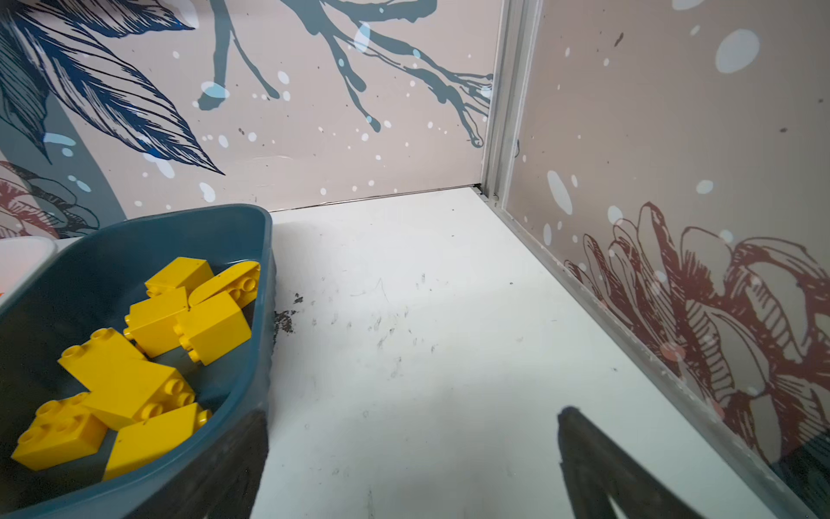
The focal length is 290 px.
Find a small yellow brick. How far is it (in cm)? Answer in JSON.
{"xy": [151, 318], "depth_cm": 22.8}
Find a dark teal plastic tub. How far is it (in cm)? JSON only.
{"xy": [84, 289], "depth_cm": 24.7}
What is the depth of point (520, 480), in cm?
17.5
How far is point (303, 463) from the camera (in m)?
0.182
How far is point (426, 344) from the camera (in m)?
0.249
